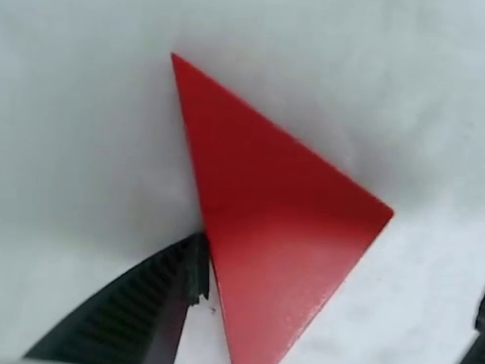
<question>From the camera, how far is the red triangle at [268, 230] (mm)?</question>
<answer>115 millimetres.</answer>
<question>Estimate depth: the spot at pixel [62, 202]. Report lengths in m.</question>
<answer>0.111 metres.</answer>
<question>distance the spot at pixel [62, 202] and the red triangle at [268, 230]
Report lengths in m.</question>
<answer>0.053 metres.</answer>
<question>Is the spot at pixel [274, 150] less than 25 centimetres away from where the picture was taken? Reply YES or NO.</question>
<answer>YES.</answer>
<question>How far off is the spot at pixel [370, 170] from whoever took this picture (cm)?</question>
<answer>11.8 centimetres.</answer>
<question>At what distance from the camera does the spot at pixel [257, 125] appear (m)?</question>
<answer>0.107 metres.</answer>
